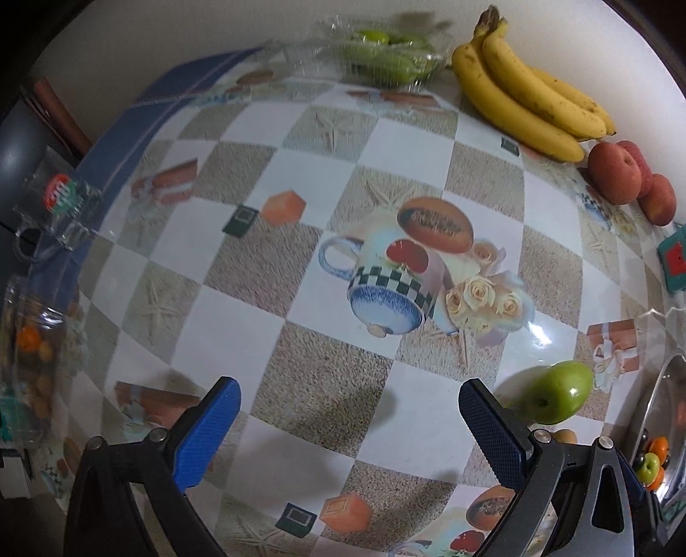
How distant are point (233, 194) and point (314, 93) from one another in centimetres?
14.2

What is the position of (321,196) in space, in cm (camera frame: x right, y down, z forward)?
(-1.8, -7.3, 17.1)

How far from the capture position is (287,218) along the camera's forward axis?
16.8 cm

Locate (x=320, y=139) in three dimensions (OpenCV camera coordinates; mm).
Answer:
(-22, -131, 183)

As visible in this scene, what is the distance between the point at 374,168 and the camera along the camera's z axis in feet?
0.574

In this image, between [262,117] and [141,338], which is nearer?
[141,338]

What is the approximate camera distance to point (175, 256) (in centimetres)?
16.6

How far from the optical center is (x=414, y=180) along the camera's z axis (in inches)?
6.74

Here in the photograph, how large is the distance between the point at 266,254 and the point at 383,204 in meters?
0.084

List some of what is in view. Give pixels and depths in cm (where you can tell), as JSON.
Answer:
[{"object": "green fruit", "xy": [553, 392], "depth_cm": 10.6}, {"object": "glass mug", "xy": [59, 205]}, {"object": "clear container", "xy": [30, 355]}]

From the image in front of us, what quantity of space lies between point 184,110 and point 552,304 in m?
0.419

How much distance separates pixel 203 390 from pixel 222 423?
2.69 inches

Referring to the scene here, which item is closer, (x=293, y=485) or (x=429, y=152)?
(x=293, y=485)

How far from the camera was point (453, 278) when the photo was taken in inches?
6.09

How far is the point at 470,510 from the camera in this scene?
11.6cm

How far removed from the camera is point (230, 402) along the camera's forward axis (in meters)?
0.099

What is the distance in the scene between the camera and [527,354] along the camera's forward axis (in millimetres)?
141

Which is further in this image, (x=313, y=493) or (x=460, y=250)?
(x=460, y=250)
